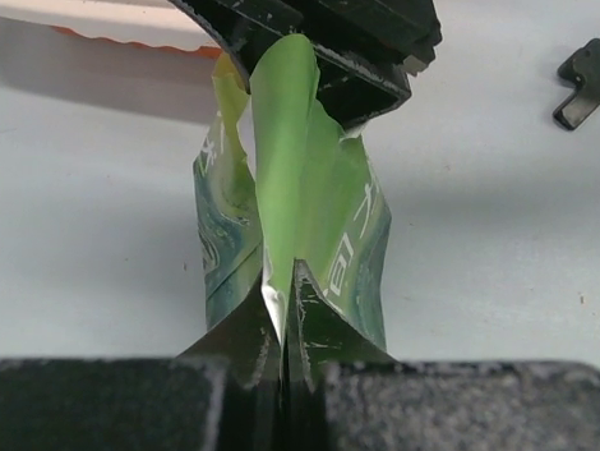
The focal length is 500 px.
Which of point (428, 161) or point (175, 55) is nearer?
point (428, 161)

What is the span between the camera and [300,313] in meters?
0.103

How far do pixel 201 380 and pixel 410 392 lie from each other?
1.4 cm

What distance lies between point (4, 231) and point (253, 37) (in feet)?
1.352

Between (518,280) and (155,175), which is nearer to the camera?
(518,280)

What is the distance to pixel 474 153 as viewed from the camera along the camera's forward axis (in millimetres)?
416

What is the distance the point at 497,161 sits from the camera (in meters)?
0.412

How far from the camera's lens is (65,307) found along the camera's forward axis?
0.442m

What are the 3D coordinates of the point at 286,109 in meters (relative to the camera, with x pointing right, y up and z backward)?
(-0.003, 0.030, -0.127)

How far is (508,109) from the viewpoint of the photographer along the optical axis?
1.378 feet

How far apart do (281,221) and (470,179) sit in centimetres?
33.5

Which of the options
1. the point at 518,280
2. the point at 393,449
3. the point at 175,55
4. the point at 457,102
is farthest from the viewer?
the point at 175,55

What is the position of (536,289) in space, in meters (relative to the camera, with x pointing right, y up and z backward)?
(0.182, -0.049, -0.388)

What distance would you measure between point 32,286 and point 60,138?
0.144m

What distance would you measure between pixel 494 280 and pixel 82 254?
35.5 centimetres

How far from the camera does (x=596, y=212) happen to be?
0.393 metres

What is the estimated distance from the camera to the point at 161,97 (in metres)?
0.473

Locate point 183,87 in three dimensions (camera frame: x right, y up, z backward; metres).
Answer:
(-0.113, 0.133, -0.472)

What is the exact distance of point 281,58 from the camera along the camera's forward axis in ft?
0.450

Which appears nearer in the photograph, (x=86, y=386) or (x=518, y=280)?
(x=86, y=386)

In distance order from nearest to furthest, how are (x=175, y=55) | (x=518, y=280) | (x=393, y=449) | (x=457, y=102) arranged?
(x=393, y=449) → (x=518, y=280) → (x=457, y=102) → (x=175, y=55)

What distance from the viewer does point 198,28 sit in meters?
0.352

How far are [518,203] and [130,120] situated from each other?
356mm
